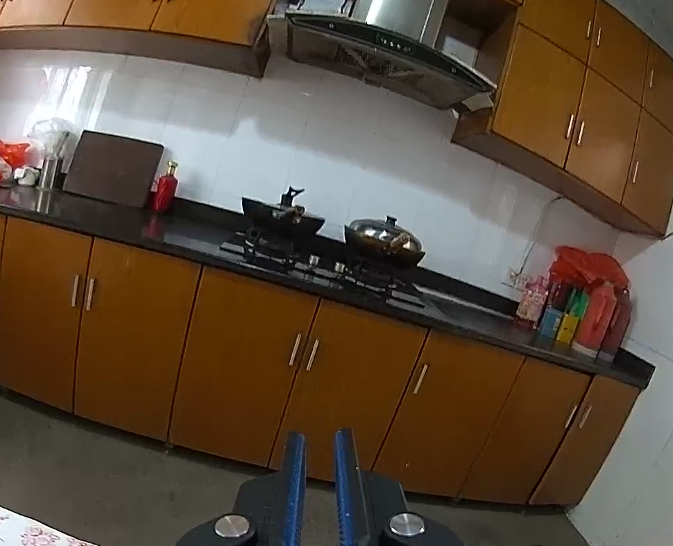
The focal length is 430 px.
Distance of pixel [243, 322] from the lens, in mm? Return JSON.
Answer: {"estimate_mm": 1320}
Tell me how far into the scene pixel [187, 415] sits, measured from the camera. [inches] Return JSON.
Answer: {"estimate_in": 53.4}
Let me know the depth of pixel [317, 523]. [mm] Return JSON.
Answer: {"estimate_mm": 1278}
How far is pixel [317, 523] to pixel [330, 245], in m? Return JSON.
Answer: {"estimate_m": 1.060}
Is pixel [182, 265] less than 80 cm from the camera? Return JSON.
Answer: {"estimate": false}
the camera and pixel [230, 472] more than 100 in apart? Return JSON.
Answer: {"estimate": false}
